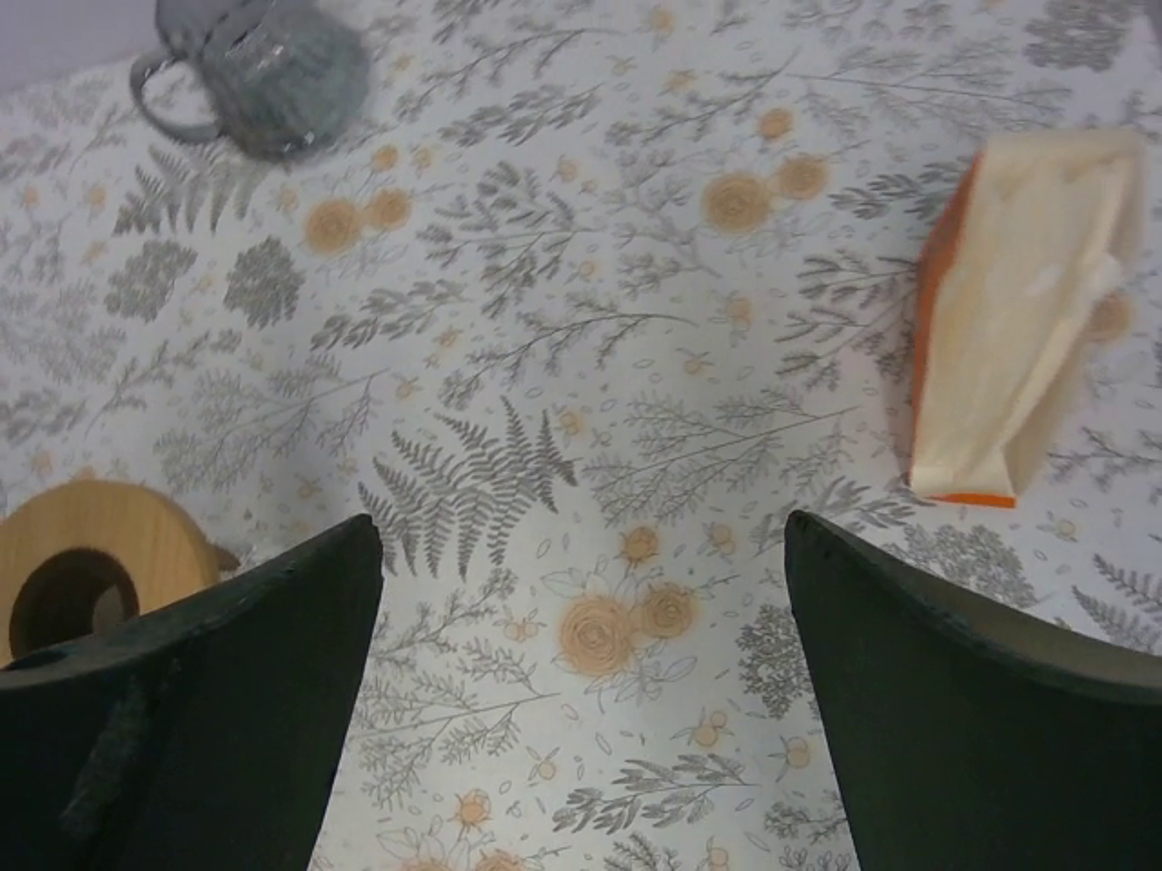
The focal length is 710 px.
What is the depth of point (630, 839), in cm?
37.5
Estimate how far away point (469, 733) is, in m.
0.40
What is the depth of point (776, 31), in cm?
43.7
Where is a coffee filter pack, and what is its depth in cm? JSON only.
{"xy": [1019, 309], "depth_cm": 28.6}
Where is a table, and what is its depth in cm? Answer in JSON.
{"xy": [545, 236], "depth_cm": 44.2}
